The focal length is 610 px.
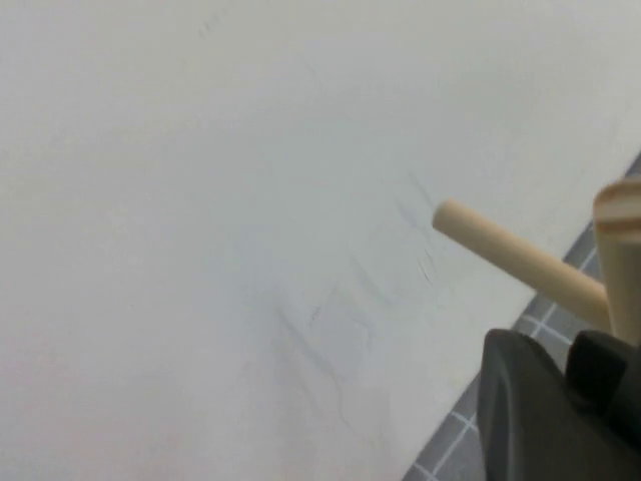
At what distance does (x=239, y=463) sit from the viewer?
413 millimetres

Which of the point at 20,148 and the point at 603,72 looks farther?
the point at 603,72

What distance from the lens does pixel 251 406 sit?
40.4 cm

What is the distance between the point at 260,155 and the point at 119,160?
8.1cm

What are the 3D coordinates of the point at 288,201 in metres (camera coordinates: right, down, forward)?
(-0.021, -0.028, 0.376)

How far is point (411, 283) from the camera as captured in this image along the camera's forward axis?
463 millimetres

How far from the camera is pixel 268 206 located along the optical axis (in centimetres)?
36.8

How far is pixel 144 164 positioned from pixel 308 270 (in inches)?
5.13

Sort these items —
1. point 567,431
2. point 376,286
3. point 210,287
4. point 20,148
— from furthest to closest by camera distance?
point 376,286 → point 210,287 → point 20,148 → point 567,431

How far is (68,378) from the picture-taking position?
328 mm

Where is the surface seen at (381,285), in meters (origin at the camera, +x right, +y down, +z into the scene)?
(0.043, 0.028, 0.444)

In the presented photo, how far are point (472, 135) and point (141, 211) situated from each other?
0.834ft

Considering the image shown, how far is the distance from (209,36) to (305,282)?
162mm

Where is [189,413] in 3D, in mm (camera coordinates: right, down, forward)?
(-82, 103, 377)

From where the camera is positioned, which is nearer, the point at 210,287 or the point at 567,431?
the point at 567,431

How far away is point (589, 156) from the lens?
550 mm

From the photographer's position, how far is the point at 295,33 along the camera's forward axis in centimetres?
35.4

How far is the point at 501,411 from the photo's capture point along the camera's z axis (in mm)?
98

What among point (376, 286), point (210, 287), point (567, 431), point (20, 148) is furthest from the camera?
point (376, 286)

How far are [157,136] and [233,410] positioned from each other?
18.4 centimetres

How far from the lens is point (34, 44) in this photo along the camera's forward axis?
0.286 meters

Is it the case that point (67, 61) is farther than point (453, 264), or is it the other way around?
point (453, 264)
